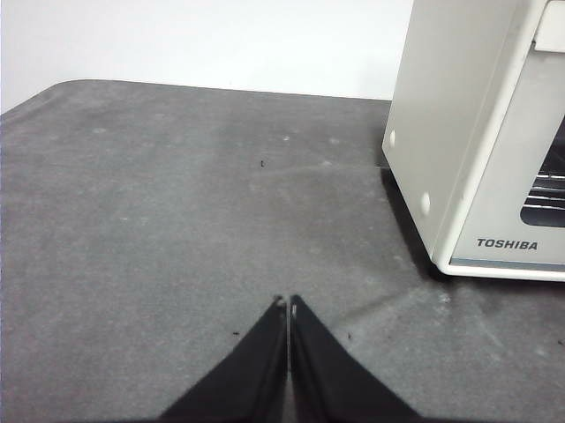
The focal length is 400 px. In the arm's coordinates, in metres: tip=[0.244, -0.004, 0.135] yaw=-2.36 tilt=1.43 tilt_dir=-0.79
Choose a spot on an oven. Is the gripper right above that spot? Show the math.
Oven: pixel (468, 132)
Spot straight below the gripper: below the picture
Offset right in the picture ~ 0.104 m
Offset up in the picture ~ 0.139 m
Picture right, in the arm's axes = (cos(yaw), sin(yaw)) = (cos(-2.36), sin(-2.36)) = (-0.710, -0.704)
Picture up, in the arm's axes = (-sin(yaw), cos(yaw)) = (0.704, -0.710)
Move = offset right * picture right + offset up * picture up = 0.104 * (-0.710, -0.704) + 0.139 * (0.704, -0.710) = (0.024, -0.172) m
Target = tip + move = (0.244, -0.004) + (0.024, -0.172) = (0.268, -0.176) m
Length of the move = sqrt(0.024**2 + (-0.172)**2) = 0.174 m
Lined up (within 0.02 m)? 0.174 >= 0.02, so no
